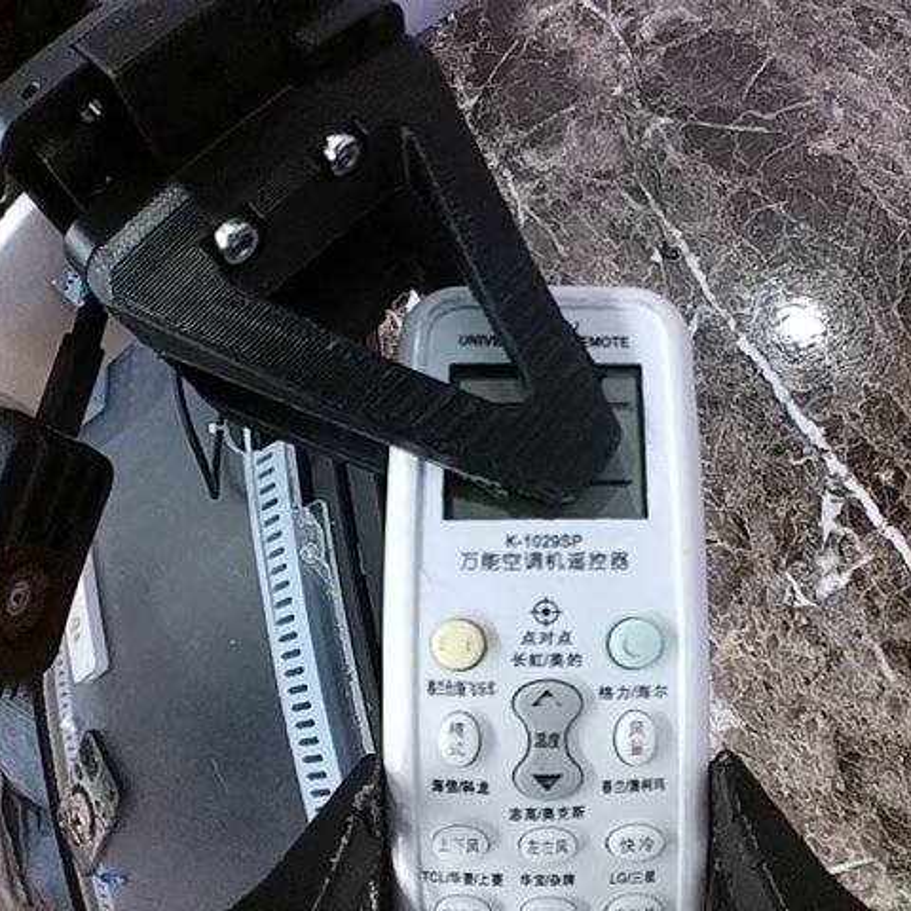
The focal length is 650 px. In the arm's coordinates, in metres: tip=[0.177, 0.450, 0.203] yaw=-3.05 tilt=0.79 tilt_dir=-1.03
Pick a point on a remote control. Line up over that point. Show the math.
Remote control: pixel (547, 627)
Spot straight below the gripper: (546, 786)
Error right in the picture ≈ 0.004 m
Error up in the picture ≈ 0.026 m
Picture right, in the arm's axes = (cos(yaw), sin(yaw)) = (cos(-3.05), sin(-3.05)) = (-0.996, -0.091)
Picture up, in the arm's axes = (-sin(yaw), cos(yaw)) = (0.091, -0.996)
Move = error right * picture right + error up * picture up = 0.004 * (-0.996, -0.091) + 0.026 * (0.091, -0.996) = (-0.002, -0.026) m
New position = tip + move = (0.177, 0.450) + (-0.002, -0.026) = (0.175, 0.424) m
Distance to move = sqrt((-0.002)^2 + (-0.026)^2) = 0.026 m
Lined up before the move (within 0.02 m)? 0.026 >= 0.02, so no
